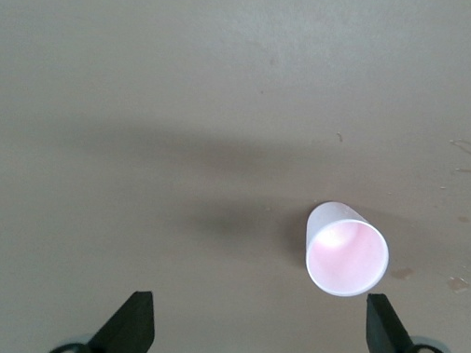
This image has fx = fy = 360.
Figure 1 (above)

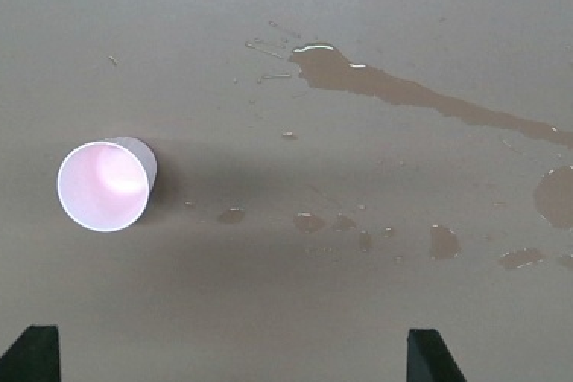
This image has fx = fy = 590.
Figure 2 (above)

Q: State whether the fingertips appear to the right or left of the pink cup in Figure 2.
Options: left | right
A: right
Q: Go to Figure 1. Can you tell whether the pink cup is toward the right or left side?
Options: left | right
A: right
